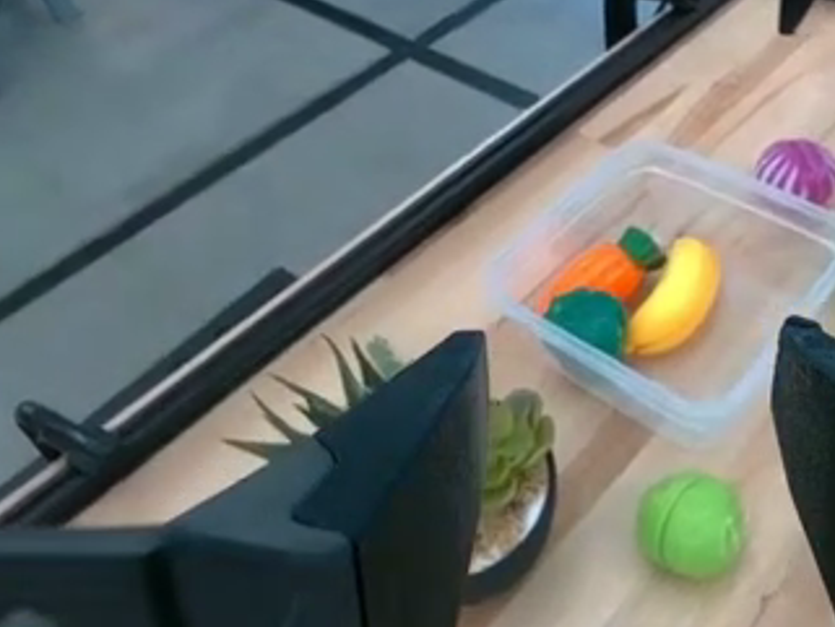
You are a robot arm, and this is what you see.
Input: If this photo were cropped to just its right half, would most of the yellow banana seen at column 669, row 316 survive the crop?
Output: Yes
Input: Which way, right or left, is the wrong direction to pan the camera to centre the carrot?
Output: Left
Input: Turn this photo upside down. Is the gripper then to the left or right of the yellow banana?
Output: Right
